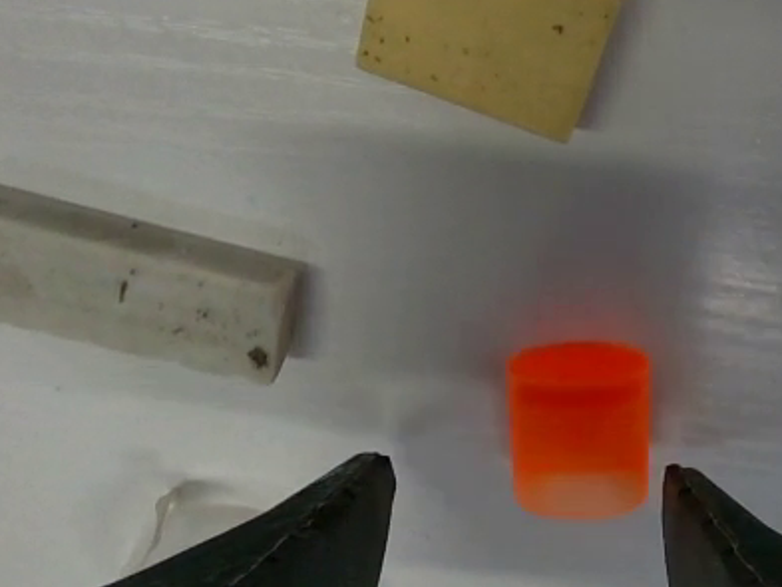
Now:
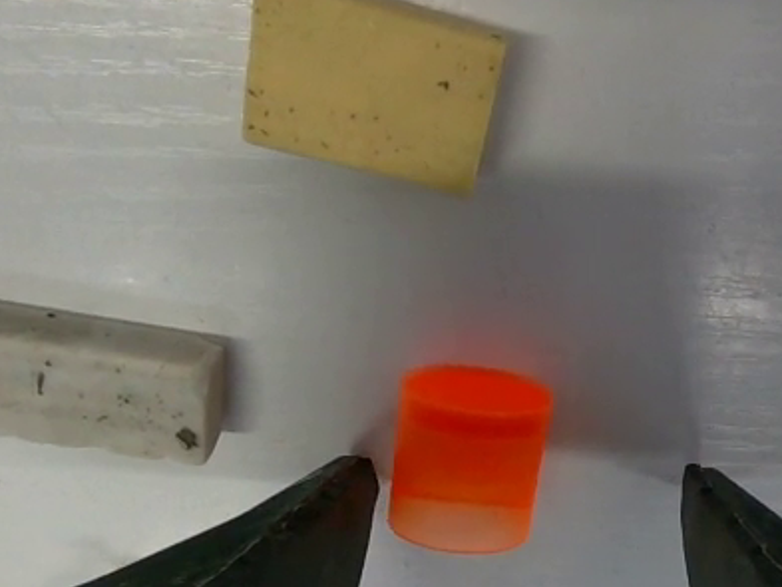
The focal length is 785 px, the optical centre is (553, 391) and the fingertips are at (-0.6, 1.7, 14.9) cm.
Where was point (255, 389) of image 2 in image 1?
[325, 317]
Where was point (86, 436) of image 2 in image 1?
[160, 347]
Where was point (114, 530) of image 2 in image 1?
[174, 446]
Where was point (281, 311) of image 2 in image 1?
[359, 243]
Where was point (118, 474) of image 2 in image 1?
[185, 388]
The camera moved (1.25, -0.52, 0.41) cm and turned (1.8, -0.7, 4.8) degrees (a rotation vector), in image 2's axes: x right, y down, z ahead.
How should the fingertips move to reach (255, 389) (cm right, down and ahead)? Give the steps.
In image 1: (325, 317)
Lens distortion: small
Without the rotation = (325, 317) rotated by (-1.8, 0.7, -4.8) degrees = (331, 361)
Parallax in x = 331 - 255 = 76 px
Pixels from centre = 331 - 553 = -222 px
Depth = (focal length · move right - pixels from centre · move ahead) / parallax = (785 · 1.25 - (-222) · 0.41) / 76 = (981.25 - (-91.02)) / 76 = 1072.27 / 76 = 14.1 cm
Right of the camera = (x - centre x) · depth / focal length = (255 - 553) · 14.1 / 785 = -5.4 cm
Down from the camera = (y - centre y) · depth / focal length = (389 - 391) · 14.1 / 785 = 0.0 cm
From the fingertips = (right, down, depth) - fingertips = (-5.4, 0.0, 14.1) - (-0.6, 1.7, 14.9) = (-4.8, -1.7, -0.8) cm
Would closing now pinch that exact spot? maybe
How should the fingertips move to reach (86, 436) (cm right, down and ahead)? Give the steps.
In image 1: (160, 347)
Lens distortion: small
Without the rotation = (160, 347) rotated by (-1.8, 0.7, -4.8) degrees = (171, 404)
Parallax in x = 171 - 86 = 85 px
Pixels from centre = 171 - 553 = -382 px
Depth = (focal length · move right - pixels from centre · move ahead) / parallax = (785 · 1.25 - (-382) · 0.41) / 85 = (981.25 - (-156.62)) / 85 = 1137.87 / 85 = 13.4 cm
Right of the camera = (x - centre x) · depth / focal length = (86 - 553) · 13.4 / 785 = -8.0 cm
Down from the camera = (y - centre y) · depth / focal length = (436 - 391) · 13.4 / 785 = 0.8 cm
From the fingertips = (right, down, depth) - fingertips = (-8.0, 0.8, 13.4) - (-0.6, 1.7, 14.9) = (-7.4, -0.9, -1.5) cm
Would closing now pinch that exact spot? no
